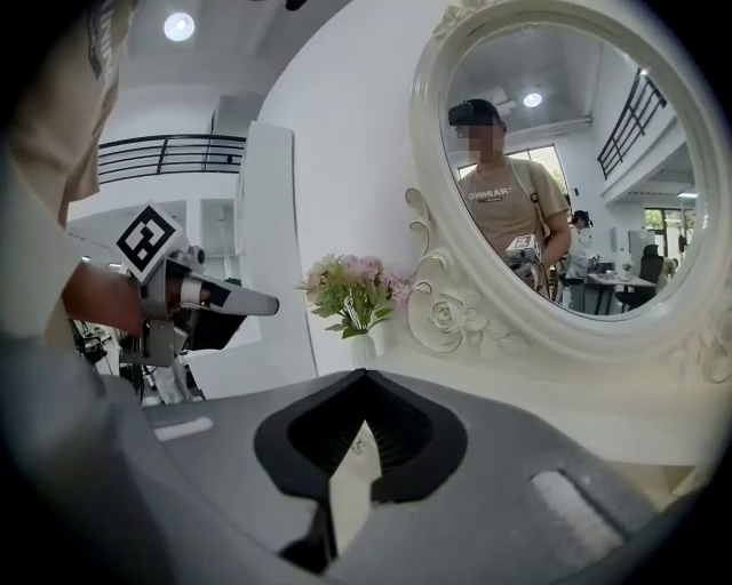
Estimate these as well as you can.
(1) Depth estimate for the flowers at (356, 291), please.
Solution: 354 millimeters
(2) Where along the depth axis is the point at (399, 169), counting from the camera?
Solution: 335 millimeters
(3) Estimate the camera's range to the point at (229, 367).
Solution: 609 millimeters
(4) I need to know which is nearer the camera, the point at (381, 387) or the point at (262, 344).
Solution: the point at (381, 387)
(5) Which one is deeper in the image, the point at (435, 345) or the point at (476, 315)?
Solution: the point at (435, 345)
